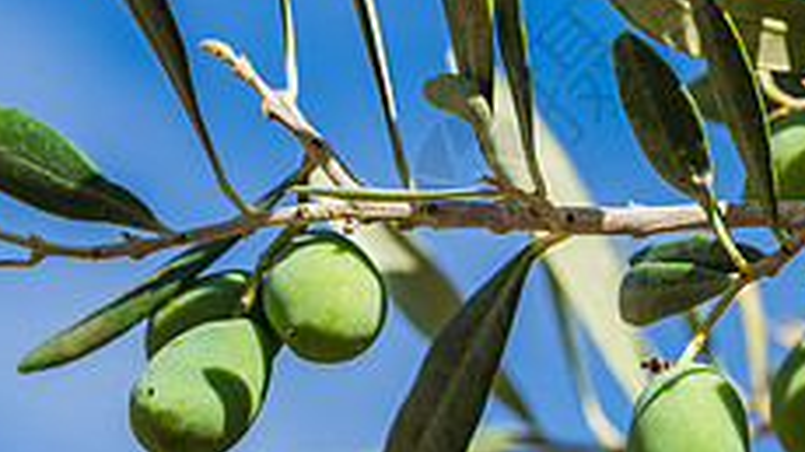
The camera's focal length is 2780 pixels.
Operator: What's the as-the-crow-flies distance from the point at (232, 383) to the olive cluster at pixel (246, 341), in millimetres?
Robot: Around 7 millimetres, point to point.
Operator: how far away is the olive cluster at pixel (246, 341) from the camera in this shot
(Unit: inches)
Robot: Looks like 13.2 inches.
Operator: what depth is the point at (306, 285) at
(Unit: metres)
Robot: Estimated at 0.339 metres.
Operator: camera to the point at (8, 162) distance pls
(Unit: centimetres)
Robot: Roughly 35.7 centimetres.
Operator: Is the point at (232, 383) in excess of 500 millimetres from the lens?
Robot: No.
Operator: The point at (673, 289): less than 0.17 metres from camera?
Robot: No.
